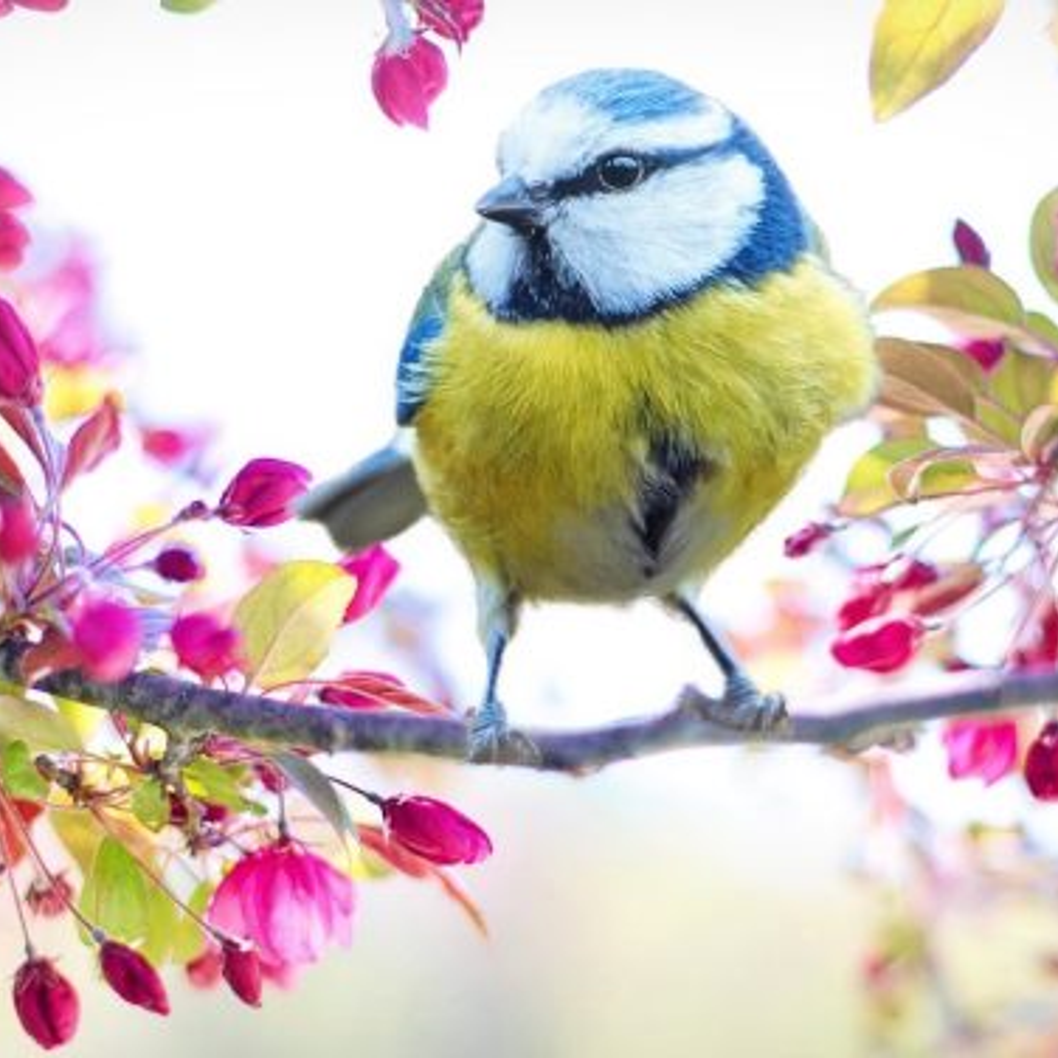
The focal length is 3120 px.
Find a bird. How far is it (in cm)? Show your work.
Position in the image: (614, 372)
Edge pixels: (474, 755), (710, 97)
Span in the image = √((710 - 474)² + (755 - 97)²) = 699 px
Physical span ≈ 8.7 cm
Distance from the camera = focal length × physical span / span in the image = 3120 × 8.7 / 699 = 38.8 cm
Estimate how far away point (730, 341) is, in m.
0.386
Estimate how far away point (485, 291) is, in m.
0.397
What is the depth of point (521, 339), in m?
0.389
